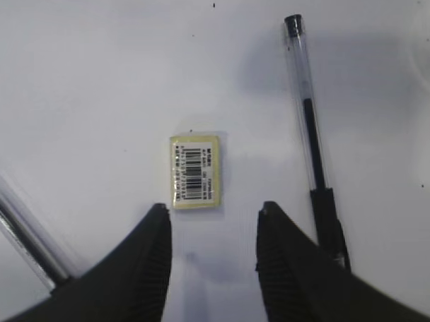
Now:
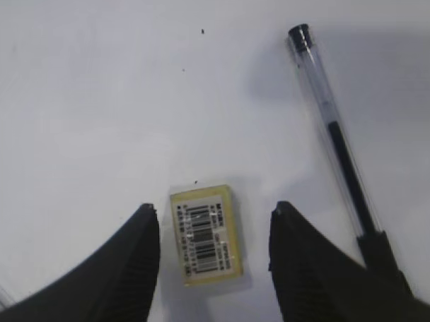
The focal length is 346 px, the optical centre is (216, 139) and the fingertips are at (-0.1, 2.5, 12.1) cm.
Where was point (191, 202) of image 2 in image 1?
[187, 144]
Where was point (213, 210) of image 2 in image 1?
[204, 153]
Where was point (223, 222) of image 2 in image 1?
[210, 163]
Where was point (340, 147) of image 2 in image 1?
[310, 119]
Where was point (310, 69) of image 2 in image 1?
[297, 53]
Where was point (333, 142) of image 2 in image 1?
[305, 116]
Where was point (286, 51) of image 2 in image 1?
[280, 34]
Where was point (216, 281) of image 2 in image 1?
[199, 207]
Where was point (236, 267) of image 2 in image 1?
[216, 198]
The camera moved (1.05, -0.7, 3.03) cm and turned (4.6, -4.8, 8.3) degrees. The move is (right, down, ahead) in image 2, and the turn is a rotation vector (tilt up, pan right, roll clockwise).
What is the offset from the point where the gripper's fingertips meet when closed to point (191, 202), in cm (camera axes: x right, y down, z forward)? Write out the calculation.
Same point in image 1: (187, 144)
Lens distortion: small
With the camera's turn undone = (187, 144) rotated by (-4.6, 4.8, -8.3) degrees = (219, 174)
Shift in x = 219 - 191 = 28 px
Pixels from centre = 219 - 216 = 3 px
Depth = (focal length * move right - pixels from centre * move ahead) / shift = (346 * 1.05 - 3 * 3.03) / 28 = (363.3 - 9.09) / 28 = 354.21 / 28 = 12.7 cm
Right of the camera = (x - centre x) * depth / focal length = (191 - 216) * 12.7 / 346 = -0.9 cm
Down from the camera = (y - centre y) * depth / focal length = (202 - 139) * 12.7 / 346 = 2.3 cm
Offset = (right, down, depth) - fingertips = (-0.9, 2.3, 12.7) - (-0.1, 2.5, 12.1) = (-0.8, -0.2, 0.6) cm
Between the fingers? maybe
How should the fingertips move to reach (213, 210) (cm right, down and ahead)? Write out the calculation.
Same point in image 1: (204, 153)
Lens distortion: small
With the camera's turn undone = (204, 153) rotated by (-4.6, 4.8, -8.3) degrees = (237, 180)
Shift in y = 180 - 210 = -30 px
Pixels from centre = 180 - 139 = 41 px
Depth = (focal length * move down - pixels from centre * move ahead) / shift = (346 * (-0.7) - 41 * 3.03) / (-30) = (-242.2 - 124.23) / (-30) = -366.43 / (-30) = 12.2 cm
Right of the camera = (x - centre x) * depth / focal length = (213 - 216) * 12.2 / 346 = -0.1 cm
Down from the camera = (y - centre y) * depth / focal length = (210 - 139) * 12.2 / 346 = 2.5 cm
Offset = (right, down, depth) - fingertips = (-0.1, 2.5, 12.2) - (-0.1, 2.5, 12.1) = (0.0, 0.0, 0.1) cm
Between the fingers? yes
